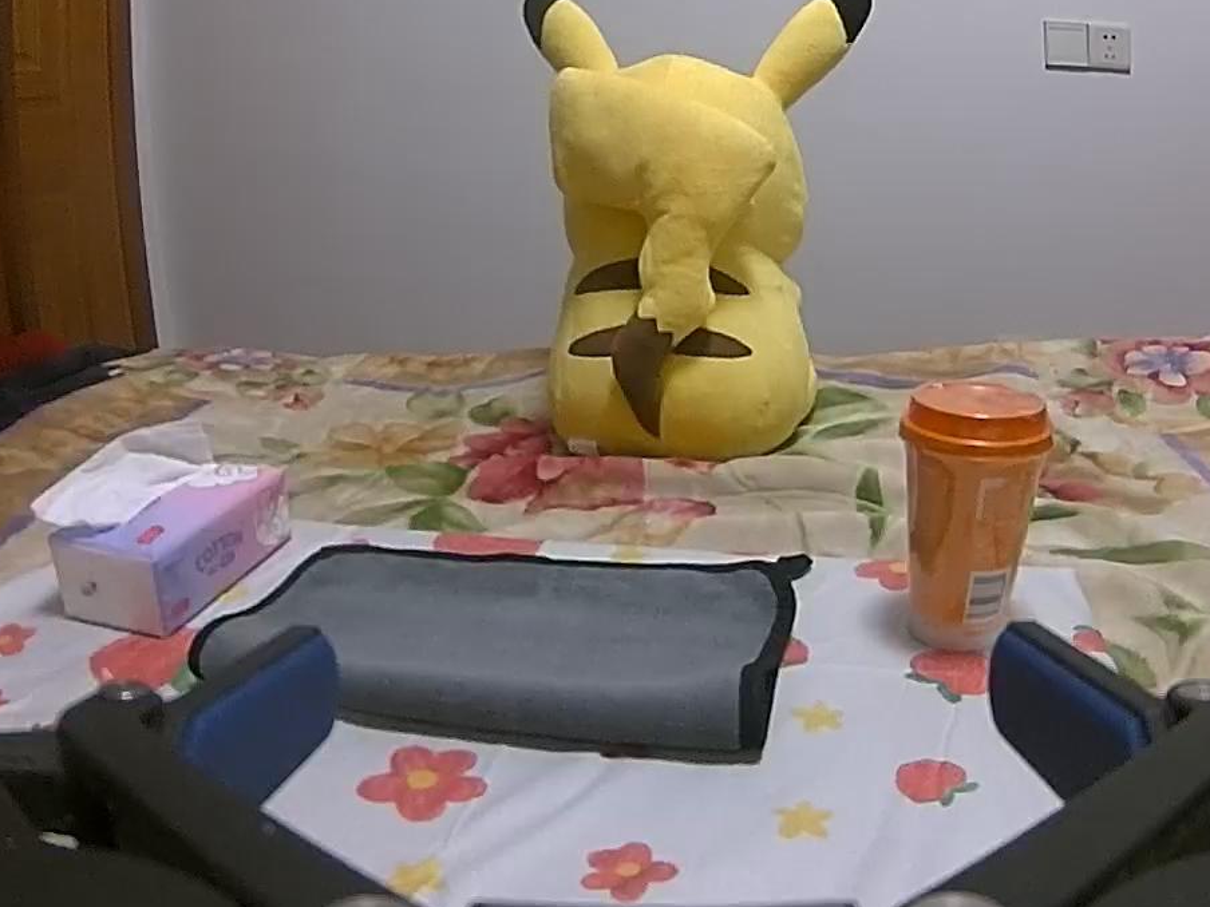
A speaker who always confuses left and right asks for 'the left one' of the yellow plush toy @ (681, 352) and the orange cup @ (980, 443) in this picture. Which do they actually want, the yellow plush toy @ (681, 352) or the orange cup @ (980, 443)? the orange cup
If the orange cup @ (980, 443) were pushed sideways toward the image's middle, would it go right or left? left
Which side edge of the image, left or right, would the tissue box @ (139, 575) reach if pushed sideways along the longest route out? right
